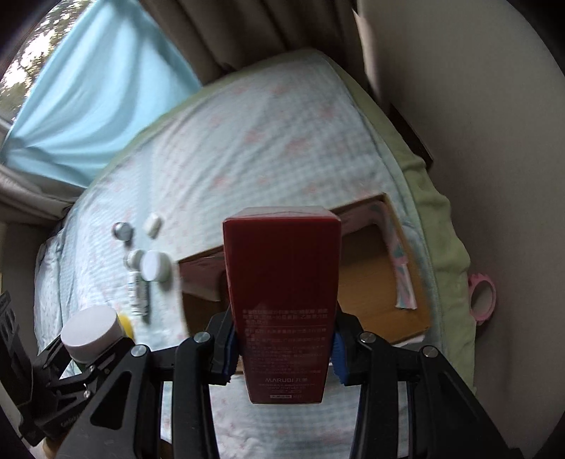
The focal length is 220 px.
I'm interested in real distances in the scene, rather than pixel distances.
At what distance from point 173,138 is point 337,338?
65.0cm

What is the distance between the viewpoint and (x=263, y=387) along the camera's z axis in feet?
0.303

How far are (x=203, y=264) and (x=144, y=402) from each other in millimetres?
298

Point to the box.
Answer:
(374, 282)

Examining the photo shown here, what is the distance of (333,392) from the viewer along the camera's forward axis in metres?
0.275

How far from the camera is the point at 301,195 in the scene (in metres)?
0.367

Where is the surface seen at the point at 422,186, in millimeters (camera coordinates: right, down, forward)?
(246, -95, 314)

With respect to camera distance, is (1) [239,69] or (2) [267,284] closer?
(2) [267,284]

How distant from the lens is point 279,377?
90mm

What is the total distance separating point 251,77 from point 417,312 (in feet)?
2.142

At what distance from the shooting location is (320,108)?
393 millimetres

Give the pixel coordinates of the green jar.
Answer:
[93,334]

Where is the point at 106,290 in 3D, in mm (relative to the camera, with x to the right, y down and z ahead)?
(-562, 156, 505)

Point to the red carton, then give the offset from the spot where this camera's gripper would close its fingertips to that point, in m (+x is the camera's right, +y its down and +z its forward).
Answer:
[283,300], offset (-0.001, -0.014, -0.050)

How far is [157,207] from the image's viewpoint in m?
0.483

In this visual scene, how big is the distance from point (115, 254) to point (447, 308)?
0.817 m

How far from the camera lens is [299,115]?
15.89 inches

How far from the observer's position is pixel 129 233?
494 millimetres

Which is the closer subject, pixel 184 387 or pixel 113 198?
pixel 184 387

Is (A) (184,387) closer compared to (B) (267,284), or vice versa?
(A) (184,387)
